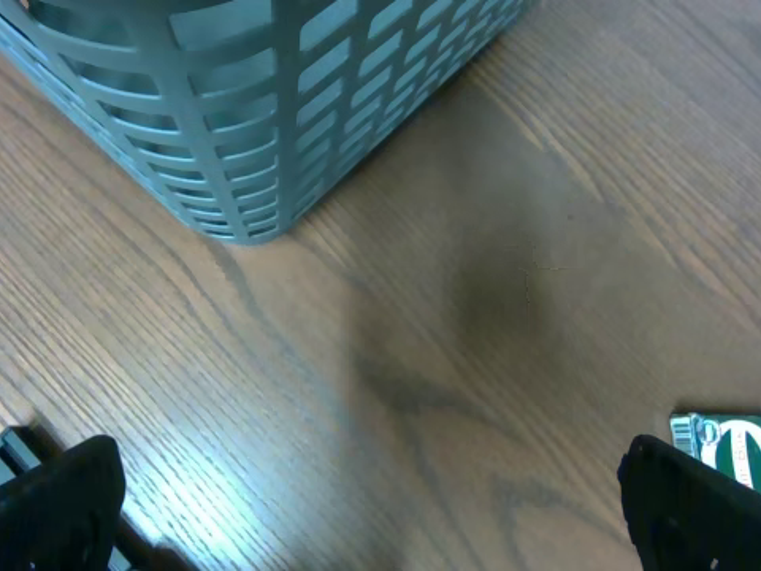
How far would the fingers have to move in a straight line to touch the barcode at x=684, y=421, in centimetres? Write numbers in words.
thirty-two centimetres
